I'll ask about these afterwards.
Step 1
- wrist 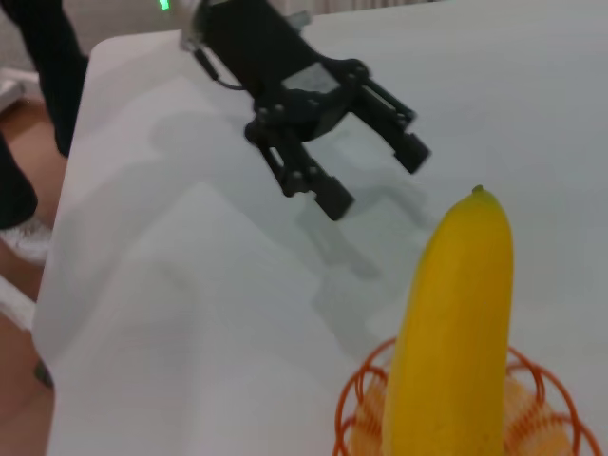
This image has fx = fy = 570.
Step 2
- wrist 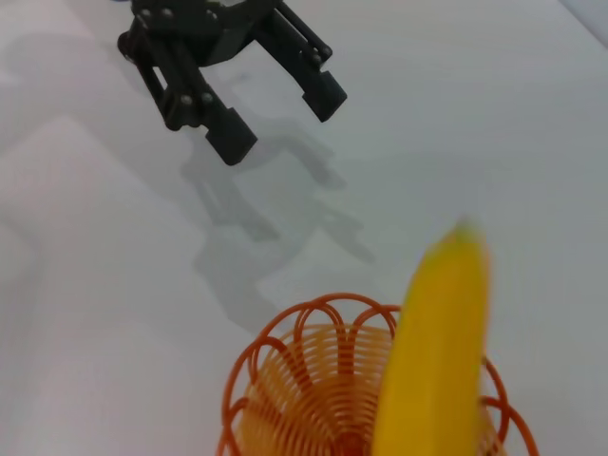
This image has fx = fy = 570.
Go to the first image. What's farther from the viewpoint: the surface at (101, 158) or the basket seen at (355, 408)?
surface at (101, 158)
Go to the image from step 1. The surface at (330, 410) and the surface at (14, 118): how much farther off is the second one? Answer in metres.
1.287
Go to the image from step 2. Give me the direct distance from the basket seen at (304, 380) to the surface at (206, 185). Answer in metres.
0.151
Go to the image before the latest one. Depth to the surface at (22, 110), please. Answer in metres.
1.645
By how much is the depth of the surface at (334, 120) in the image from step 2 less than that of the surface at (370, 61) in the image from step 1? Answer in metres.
0.168
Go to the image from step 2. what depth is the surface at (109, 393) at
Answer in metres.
0.265
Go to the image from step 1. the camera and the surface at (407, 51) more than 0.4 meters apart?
yes
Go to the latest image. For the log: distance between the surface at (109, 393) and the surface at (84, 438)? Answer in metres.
0.022
